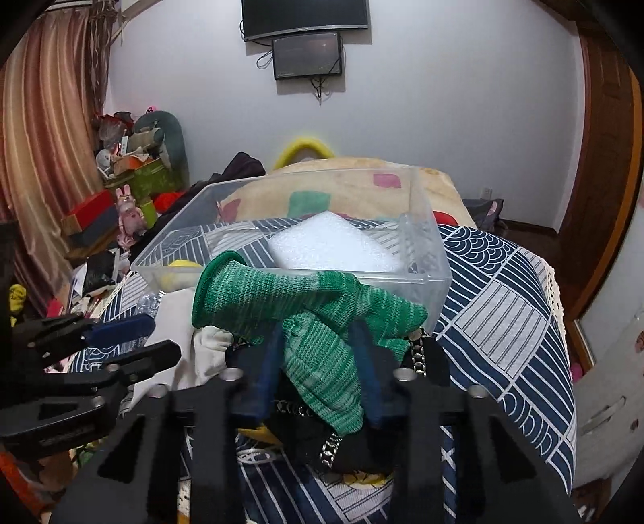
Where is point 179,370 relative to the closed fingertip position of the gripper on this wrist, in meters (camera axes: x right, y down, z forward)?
(-0.091, 0.031, 0.007)

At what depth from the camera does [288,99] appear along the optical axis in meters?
1.27

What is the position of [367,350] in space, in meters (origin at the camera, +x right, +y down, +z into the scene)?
(0.019, 0.031, 0.088)

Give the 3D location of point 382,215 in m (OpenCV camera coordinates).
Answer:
(0.079, -0.062, 0.281)

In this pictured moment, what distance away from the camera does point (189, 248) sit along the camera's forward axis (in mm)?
267

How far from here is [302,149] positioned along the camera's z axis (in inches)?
57.19

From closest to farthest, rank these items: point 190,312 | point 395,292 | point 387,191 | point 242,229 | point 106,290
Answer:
point 395,292 < point 190,312 < point 387,191 < point 242,229 < point 106,290

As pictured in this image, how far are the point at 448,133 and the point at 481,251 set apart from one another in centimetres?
146.3

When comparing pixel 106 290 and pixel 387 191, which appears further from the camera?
pixel 106 290

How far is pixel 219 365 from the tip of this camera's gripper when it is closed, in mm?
71

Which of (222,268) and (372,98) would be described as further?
(372,98)

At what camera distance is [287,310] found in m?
0.11

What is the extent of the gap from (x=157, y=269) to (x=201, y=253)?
4.61 inches

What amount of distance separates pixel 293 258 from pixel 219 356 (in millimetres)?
107

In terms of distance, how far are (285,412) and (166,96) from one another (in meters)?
2.06

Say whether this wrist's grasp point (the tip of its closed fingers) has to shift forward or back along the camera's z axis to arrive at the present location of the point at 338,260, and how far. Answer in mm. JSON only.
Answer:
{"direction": "forward", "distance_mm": 77}

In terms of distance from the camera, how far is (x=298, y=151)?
4.799 ft

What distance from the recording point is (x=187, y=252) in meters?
0.26

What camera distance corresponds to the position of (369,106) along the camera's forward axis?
1.24 metres

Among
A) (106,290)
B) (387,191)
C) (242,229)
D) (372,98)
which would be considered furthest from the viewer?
(372,98)

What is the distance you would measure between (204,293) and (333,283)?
59 millimetres

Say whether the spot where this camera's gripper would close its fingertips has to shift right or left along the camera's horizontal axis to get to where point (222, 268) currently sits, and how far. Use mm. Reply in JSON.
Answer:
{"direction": "left", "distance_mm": 44}

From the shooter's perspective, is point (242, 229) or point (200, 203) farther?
point (242, 229)

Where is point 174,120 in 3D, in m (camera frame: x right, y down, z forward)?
(-0.991, -1.035, 1.312)

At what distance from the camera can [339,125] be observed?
1344mm

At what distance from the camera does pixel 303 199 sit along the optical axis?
28.9 centimetres

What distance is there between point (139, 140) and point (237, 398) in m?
1.98
